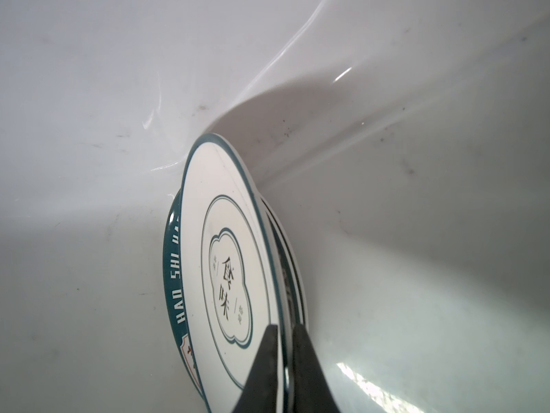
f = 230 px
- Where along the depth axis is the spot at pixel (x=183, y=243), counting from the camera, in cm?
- It's about 20.6 cm away.
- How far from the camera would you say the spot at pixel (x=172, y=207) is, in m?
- 0.223 m from the camera.
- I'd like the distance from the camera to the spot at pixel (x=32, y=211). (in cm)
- Maybe 20.1 cm.
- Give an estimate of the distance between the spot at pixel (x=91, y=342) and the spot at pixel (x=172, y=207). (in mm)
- Straight line: 132 mm.
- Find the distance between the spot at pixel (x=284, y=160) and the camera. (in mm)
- Its depth is about 154 mm.
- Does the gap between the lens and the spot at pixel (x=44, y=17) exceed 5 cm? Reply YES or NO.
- YES.
